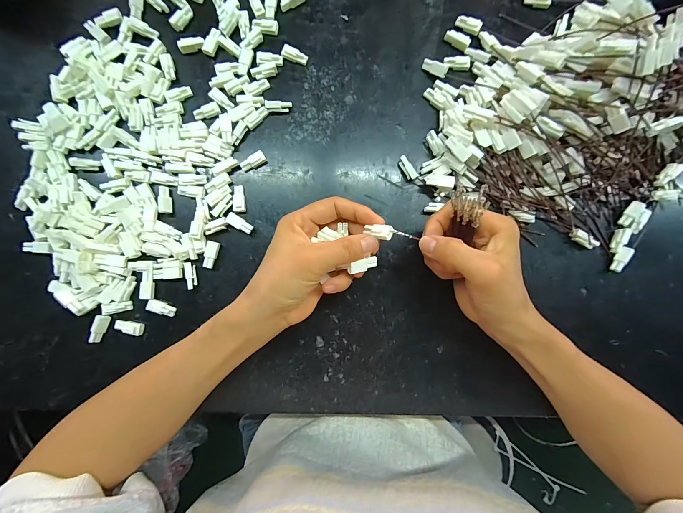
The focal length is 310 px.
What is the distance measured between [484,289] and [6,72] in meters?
0.491

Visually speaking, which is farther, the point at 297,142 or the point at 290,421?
the point at 290,421

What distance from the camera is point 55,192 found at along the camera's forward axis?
283mm

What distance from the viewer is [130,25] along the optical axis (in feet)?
0.982

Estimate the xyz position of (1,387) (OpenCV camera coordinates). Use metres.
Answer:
(-0.317, 0.122, 0.288)

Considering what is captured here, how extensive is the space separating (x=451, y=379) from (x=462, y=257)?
142 millimetres

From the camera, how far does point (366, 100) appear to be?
309 millimetres

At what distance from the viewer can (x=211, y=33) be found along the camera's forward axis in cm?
30.2

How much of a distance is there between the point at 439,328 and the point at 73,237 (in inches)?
13.82

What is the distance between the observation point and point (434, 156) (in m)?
0.302

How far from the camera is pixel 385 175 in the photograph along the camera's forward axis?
0.999ft

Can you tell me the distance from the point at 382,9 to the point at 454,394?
0.388 m

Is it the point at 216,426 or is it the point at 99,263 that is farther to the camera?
the point at 216,426

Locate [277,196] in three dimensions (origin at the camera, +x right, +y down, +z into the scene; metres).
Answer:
(-0.062, -0.058, 0.301)

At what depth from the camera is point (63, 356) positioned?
29.1 centimetres

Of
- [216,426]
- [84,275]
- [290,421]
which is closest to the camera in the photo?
[84,275]

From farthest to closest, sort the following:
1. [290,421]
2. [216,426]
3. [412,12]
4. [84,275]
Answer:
[216,426], [290,421], [412,12], [84,275]

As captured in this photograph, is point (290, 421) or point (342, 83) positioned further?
point (290, 421)

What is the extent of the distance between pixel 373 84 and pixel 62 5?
315mm

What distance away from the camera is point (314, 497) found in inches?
9.08

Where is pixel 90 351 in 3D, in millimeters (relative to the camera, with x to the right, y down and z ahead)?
(-236, 89, 290)

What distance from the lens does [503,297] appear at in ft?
0.714

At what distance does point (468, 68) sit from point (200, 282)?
33.6cm
